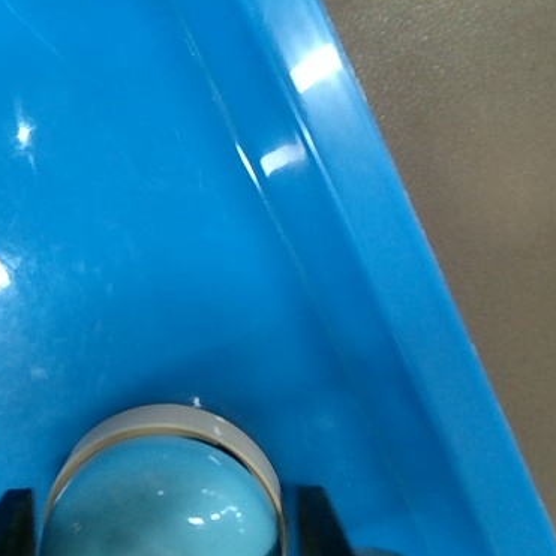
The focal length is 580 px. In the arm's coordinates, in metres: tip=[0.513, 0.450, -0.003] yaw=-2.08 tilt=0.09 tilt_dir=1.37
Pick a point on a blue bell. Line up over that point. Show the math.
Blue bell: at (162, 522)
Where the gripper would land: (164, 508)
Offset right in the image ≈ 0.005 m
Offset up in the image ≈ 0.018 m, ignoring height (the point only appears below the landing spot because of the viewpoint)
Image right, in the arm's axes = (cos(yaw), sin(yaw)) = (cos(-2.08), sin(-2.08)) = (-0.487, -0.873)
Image up, in the arm's axes = (-sin(yaw), cos(yaw)) = (0.873, -0.487)
Move = offset right × image right + offset up × image up = 0.005 × (-0.487, -0.873) + 0.018 × (0.873, -0.487) = (0.013, -0.013) m
Target = tip + move = (0.513, 0.450) + (0.013, -0.013) = (0.526, 0.437) m
Distance to move = √(0.013² + (-0.013)²) = 0.018 m
Lined up before moving (within 0.02 m)? 0.018 < 0.02, so yes
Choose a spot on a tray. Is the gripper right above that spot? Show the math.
Tray: at (402, 310)
Where the gripper would land: (164, 508)
Offset right in the image ≈ 0.056 m
Offset up in the image ≈ 0.061 m
Image right, in the arm's axes = (cos(yaw), sin(yaw)) = (cos(-2.08), sin(-2.08)) = (-0.487, -0.873)
Image up, in the arm's axes = (-sin(yaw), cos(yaw)) = (0.873, -0.487)
Move = offset right × image right + offset up × image up = 0.056 × (-0.487, -0.873) + 0.061 × (0.873, -0.487) = (0.026, -0.079) m
Target = tip + move = (0.513, 0.450) + (0.026, -0.079) = (0.539, 0.371) m
Distance to move = √(0.026² + (-0.079)²) = 0.083 m
Lined up (within 0.02 m)? 0.083 ≥ 0.02, so no
